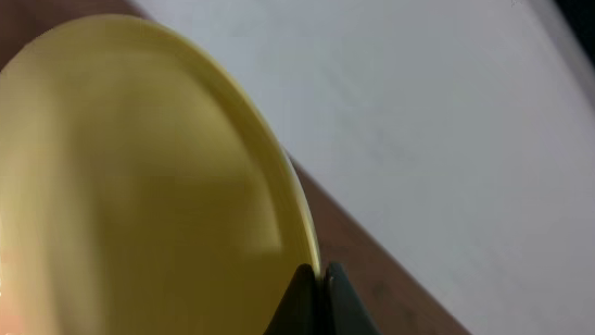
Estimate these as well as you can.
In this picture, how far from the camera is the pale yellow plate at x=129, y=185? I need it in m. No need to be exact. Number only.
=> 0.14
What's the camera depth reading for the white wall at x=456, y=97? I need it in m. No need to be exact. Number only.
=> 0.42
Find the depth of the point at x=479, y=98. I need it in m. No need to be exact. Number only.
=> 0.41
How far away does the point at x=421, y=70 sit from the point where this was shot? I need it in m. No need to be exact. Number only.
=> 0.41
